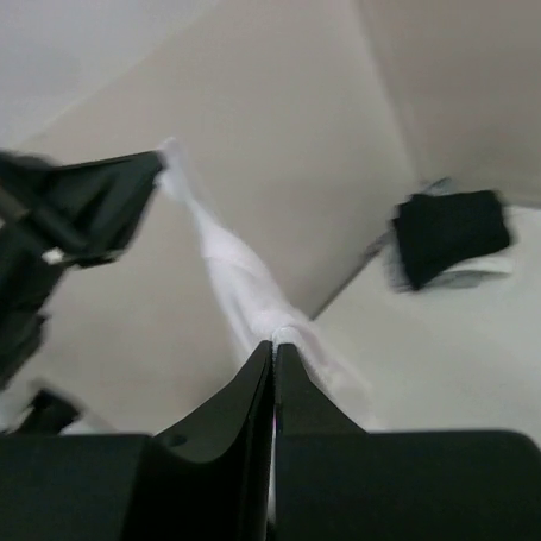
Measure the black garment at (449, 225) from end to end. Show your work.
True span ≈ 18.8 cm
Endpoints: (400, 250), (499, 202)
Apparent span = √((499 - 400)² + (250 - 202)²) = 110 px
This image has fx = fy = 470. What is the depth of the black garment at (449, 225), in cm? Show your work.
Depth = focal length · true span / apparent span = 470 · 18.8 / 110 = 80.3 cm
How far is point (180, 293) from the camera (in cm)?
83.7
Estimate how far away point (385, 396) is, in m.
0.726
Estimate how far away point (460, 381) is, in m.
0.680
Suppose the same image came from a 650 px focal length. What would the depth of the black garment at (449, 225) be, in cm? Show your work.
Depth = focal length · true span / apparent span = 650 · 18.8 / 110 = 111.1 cm
